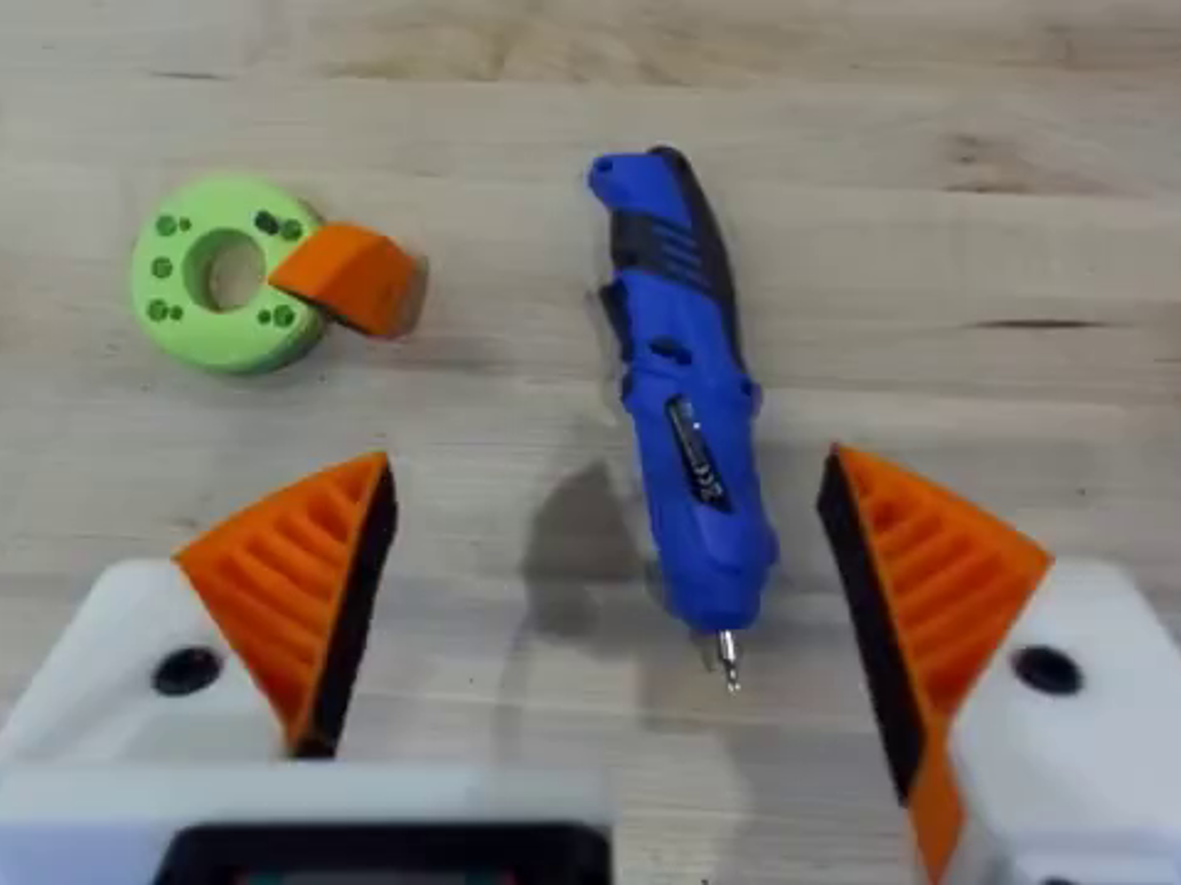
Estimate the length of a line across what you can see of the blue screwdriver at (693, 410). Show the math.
Real size ≈ 19.8 cm
Edges: (637, 153), (742, 629)
Size in pixels = √((742 − 637)² + (629 − 153)²) = 487 px
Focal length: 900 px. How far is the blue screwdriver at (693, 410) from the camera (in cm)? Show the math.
Distance from the camera = focal length × real size / size in pixels = 900 × 19.8 / 487 = 36.6 cm
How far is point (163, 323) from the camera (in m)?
0.397
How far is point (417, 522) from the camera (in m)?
0.402
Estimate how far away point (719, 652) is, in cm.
37.2
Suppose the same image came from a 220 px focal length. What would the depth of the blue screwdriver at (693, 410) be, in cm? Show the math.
Distance from the camera = focal length × real size / size in pixels = 220 × 19.8 / 487 = 8.9 cm
